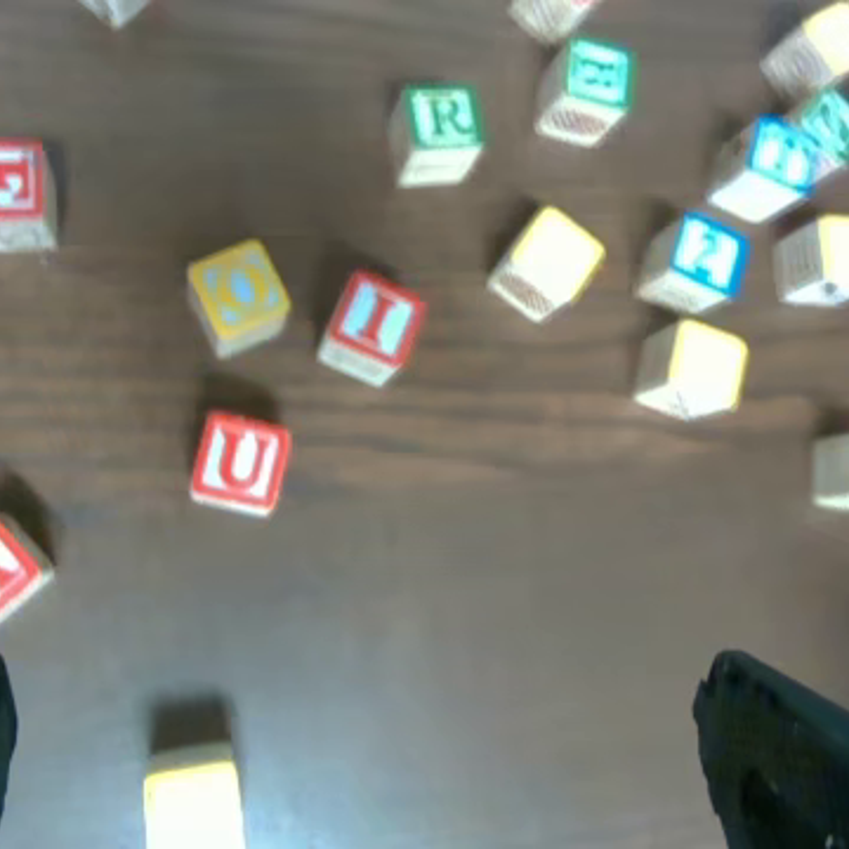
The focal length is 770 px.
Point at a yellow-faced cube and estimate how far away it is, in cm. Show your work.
Location: (241, 305)
Edge pixels: (199, 315), (279, 281)
Apparent span = sqrt((279 - 199)**2 + (315 - 281)**2) = 87 px
True span ~ 3.2 cm
Distance = focal length * true span / apparent span = 770 * 3.2 / 87 = 28.3 cm
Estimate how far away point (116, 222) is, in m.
0.31
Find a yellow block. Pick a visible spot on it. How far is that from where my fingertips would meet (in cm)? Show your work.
Where the fingertips would meet: pixel (342, 697), depth ~ 9.5 cm
Yellow block: pixel (557, 251), depth ~ 30.9 cm
Forward = object depth - fingertip depth = 30.9 - 9.5 = 21.4 cm
Right of the fingertips ~ 8.5 cm
Down from the fingertips ~ -10.4 cm
Total distance = sqrt(forward**2 + right**2 + down**2) = sqrt(21.4**2 + 8.5**2 + (-10.4)**2) = 25.3 cm
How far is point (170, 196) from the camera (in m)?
0.31
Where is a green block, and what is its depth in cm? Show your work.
Location: (442, 104)
Edge pixels: (409, 117), (479, 117)
Apparent span = 479 - 409 = 70 px
True span ~ 3.0 cm
Distance = focal length * true span / apparent span = 770 * 3.0 / 70 = 33.0 cm
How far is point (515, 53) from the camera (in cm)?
35.9
